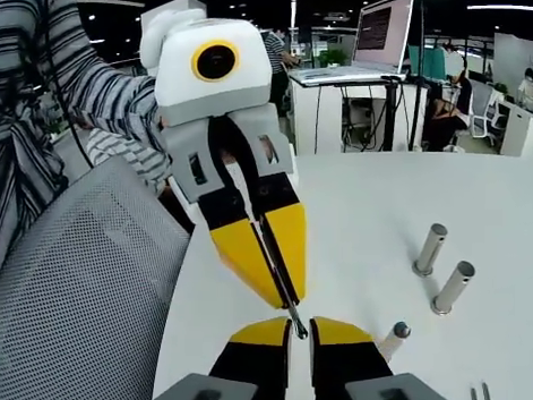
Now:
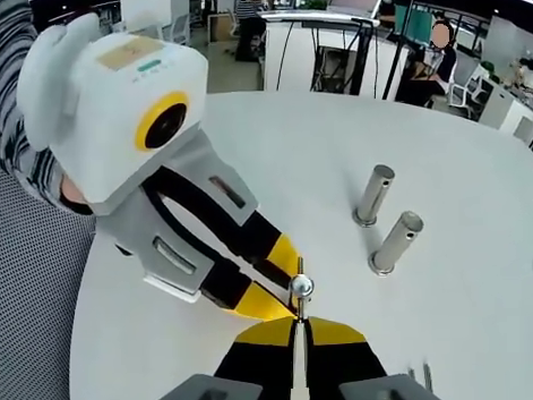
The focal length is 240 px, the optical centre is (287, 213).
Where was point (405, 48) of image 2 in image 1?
[424, 88]
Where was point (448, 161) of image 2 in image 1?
[484, 203]
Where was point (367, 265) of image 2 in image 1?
[429, 308]
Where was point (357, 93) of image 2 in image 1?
[390, 148]
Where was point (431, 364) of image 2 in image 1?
[488, 384]
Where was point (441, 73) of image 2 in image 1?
[460, 106]
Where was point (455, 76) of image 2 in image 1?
[473, 107]
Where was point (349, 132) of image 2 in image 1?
[395, 190]
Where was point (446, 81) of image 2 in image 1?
[466, 113]
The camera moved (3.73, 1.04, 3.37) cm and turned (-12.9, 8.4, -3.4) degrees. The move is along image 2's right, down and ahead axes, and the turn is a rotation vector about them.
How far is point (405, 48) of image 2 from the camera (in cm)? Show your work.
Same point in image 1: (424, 88)
Lens distortion: too large to triangulate
Depth ≈ 148.5 cm
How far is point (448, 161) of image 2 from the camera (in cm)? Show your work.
Same point in image 1: (484, 203)
Lens distortion: too large to triangulate
Depth ≈ 33.7 cm
